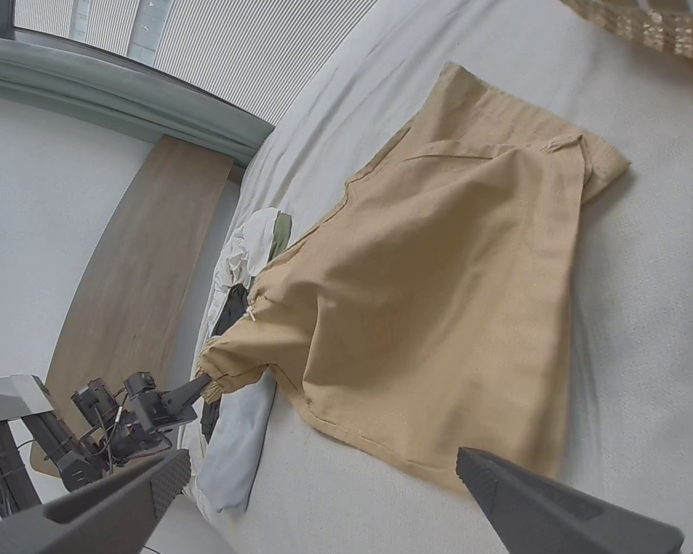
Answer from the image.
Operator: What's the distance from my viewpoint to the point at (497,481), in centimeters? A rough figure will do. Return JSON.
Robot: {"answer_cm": 6}
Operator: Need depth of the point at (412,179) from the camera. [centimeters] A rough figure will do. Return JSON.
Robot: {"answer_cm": 21}
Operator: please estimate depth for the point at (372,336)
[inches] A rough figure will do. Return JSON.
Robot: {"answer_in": 9}
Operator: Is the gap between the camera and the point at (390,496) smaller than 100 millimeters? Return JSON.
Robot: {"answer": false}
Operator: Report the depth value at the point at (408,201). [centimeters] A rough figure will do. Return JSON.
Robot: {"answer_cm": 20}
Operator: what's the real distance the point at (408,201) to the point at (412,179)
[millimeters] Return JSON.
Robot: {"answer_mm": 21}
